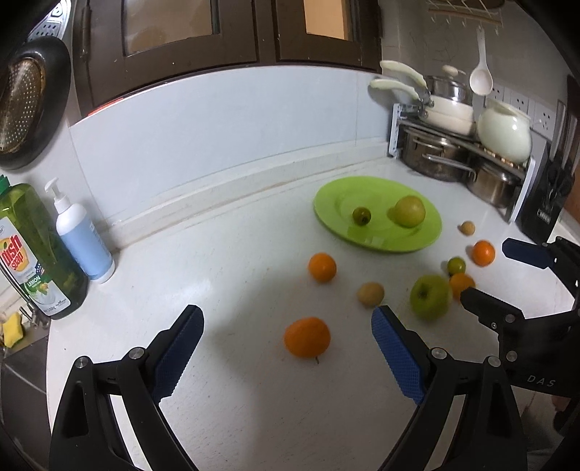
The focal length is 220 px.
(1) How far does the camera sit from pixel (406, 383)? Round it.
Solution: It's roughly 0.06 meters from the lens.
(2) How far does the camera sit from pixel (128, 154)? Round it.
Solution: It's roughly 0.28 meters from the lens.
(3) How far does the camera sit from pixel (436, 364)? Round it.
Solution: It's roughly 0.06 meters from the lens.
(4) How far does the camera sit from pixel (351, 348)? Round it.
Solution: It's roughly 0.20 meters from the lens.
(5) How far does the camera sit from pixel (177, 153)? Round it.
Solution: It's roughly 0.33 meters from the lens.
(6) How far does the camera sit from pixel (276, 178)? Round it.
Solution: It's roughly 0.44 meters from the lens.
